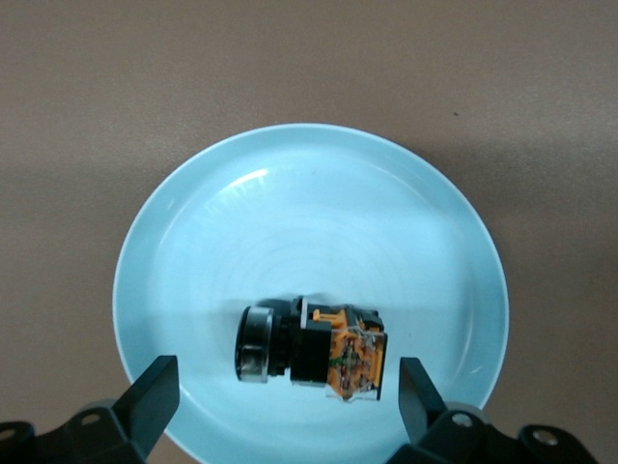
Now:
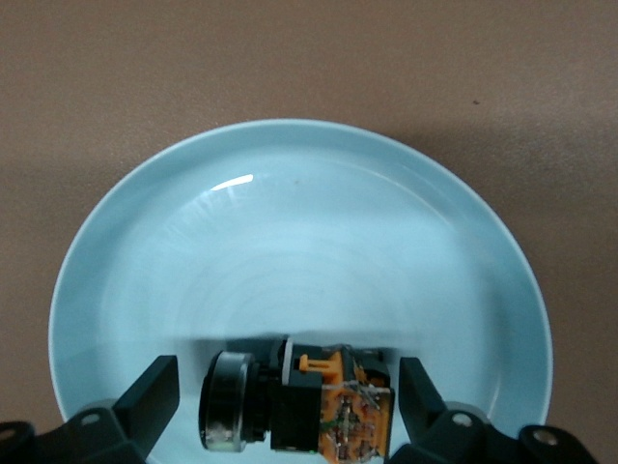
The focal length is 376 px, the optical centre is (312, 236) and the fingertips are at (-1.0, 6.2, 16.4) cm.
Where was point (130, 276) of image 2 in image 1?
[176, 246]
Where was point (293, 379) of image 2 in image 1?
[309, 324]
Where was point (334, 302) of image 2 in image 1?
[341, 269]
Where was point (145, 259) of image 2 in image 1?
[188, 232]
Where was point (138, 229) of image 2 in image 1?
[184, 209]
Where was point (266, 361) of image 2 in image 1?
[286, 313]
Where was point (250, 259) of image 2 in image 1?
[274, 233]
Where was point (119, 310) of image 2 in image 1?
[167, 274]
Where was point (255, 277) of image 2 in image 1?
[278, 248]
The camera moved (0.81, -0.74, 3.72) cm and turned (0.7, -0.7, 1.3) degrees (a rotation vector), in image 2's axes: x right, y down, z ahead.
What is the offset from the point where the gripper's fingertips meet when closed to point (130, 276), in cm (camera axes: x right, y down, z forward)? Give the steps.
Same point in image 1: (176, 246)
Lens distortion: small
Corrected for the turn = (176, 246) rotated by (-0.7, 0.7, -1.3) degrees = (181, 254)
Shift in x = 181 − 130 = 51 px
Pixels from centre = 181 − 312 = -131 px
Depth = (focal length × move right − pixels from centre × move ahead) ÷ shift = (376 × 0.81 − (-131) × 3.72) ÷ 51 = (304.56 − (-487.32)) ÷ 51 = 791.88 ÷ 51 = 15.5 cm
Right of the camera = (x − centre x) × depth ÷ focal length = (130 − 312) × 15.5 ÷ 376 = -7.5 cm
Down from the camera = (y − centre y) × depth ÷ focal length = (276 − 236) × 15.5 ÷ 376 = 1.6 cm
From the fingertips = (right, down, depth) − fingertips = (-7.5, 1.6, 15.5) − (-1.0, 6.2, 16.4) = (-6.5, -4.6, -0.9) cm
Between the fingers? no
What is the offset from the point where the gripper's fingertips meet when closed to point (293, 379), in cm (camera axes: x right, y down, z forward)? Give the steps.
Same point in image 1: (309, 324)
Lens distortion: small
Corrected for the turn = (309, 324) rotated by (-0.7, 0.7, -1.3) degrees = (316, 329)
Shift in y = 329 − 379 = -50 px
Pixels from centre = 329 − 236 = 93 px
Depth = (focal length × move down − pixels from centre × move ahead) ÷ shift = (376 × (-0.74) − 93 × 3.72) ÷ (-50) = (-278.24 − 345.96) ÷ (-50) = -624.2 ÷ (-50) = 12.5 cm
Right of the camera = (x − centre x) × depth ÷ focal length = (293 − 312) × 12.5 ÷ 376 = -0.6 cm
Down from the camera = (y − centre y) × depth ÷ focal length = (379 − 236) × 12.5 ÷ 376 = 4.8 cm
From the fingertips = (right, down, depth) − fingertips = (-0.6, 4.8, 12.5) − (-1.0, 6.2, 16.4) = (0.4, -1.4, -3.9) cm
Between the fingers? maybe
